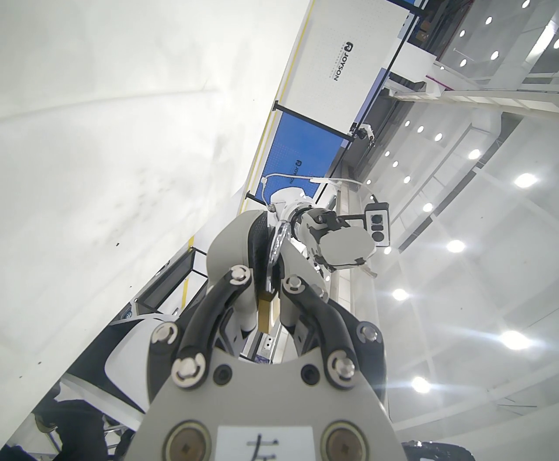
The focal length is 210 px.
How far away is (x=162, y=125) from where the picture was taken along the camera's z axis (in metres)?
0.210

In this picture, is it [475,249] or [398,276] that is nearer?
[475,249]

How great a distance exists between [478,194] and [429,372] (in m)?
3.580

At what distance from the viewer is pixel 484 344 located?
123.02 inches

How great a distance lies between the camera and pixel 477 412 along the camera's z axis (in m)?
2.884

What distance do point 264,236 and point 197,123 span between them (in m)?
0.225

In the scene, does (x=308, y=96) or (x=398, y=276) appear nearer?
(x=308, y=96)

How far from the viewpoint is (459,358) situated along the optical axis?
133.89 inches

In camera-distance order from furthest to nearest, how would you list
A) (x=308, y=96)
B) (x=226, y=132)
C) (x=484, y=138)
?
1. (x=484, y=138)
2. (x=308, y=96)
3. (x=226, y=132)

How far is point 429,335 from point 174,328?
5445 millimetres

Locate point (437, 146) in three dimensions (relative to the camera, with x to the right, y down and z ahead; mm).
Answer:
(4236, -2165, 5134)

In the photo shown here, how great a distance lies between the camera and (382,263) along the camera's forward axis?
572.3 cm

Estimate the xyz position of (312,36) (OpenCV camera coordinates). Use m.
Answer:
(0.457, -2.193, 2.231)

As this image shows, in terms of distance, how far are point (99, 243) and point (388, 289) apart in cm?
618.0

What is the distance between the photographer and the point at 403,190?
5905mm

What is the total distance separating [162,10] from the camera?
14.4 cm

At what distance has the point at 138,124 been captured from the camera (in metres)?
0.181

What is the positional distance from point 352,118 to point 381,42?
0.791m

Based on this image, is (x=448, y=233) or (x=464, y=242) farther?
(x=448, y=233)

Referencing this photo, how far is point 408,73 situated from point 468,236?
12.744 feet

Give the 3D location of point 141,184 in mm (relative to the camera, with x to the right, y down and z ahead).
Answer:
(-142, -50, 222)

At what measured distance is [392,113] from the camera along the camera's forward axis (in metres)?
6.435

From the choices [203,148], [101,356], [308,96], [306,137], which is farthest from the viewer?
[306,137]
